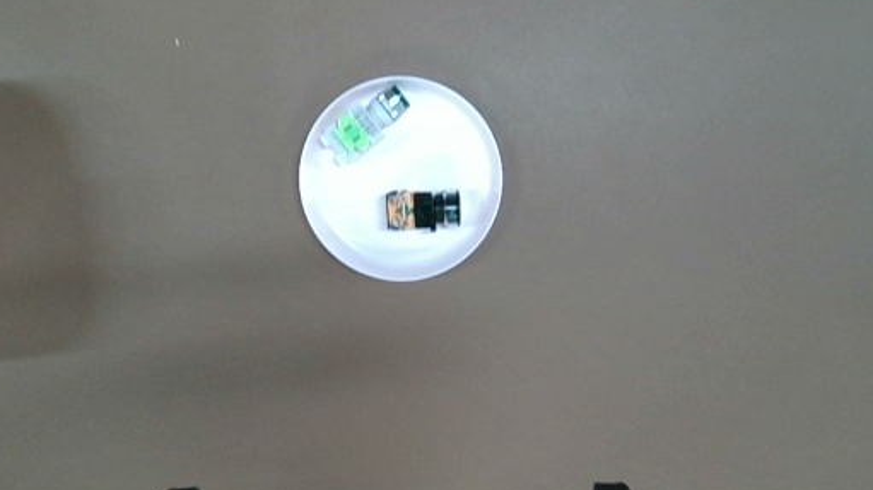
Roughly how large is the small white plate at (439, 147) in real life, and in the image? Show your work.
Real size ≈ 18.5 cm
Opposite edges: (400, 77), (400, 280)
Size in the image = 280 - 77 = 203 px
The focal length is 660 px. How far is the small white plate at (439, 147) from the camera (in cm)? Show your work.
Distance = focal length × real size / size in the image = 660 × 18.5 / 203 = 60.1 cm
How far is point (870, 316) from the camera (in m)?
0.646
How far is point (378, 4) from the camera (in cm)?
59.3
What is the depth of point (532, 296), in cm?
63.7
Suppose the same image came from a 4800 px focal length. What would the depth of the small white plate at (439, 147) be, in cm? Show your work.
Distance = focal length × real size / size in the image = 4800 × 18.5 / 203 = 437.4 cm
